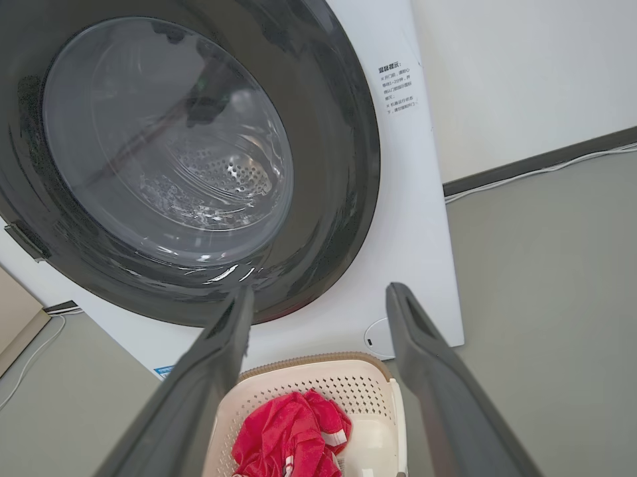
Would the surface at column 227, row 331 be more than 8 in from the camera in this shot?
no
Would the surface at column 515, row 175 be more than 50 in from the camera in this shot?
no
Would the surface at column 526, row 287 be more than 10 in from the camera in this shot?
yes
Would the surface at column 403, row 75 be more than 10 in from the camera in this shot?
yes
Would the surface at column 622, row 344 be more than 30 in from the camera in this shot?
no
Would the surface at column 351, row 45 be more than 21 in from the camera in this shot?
no
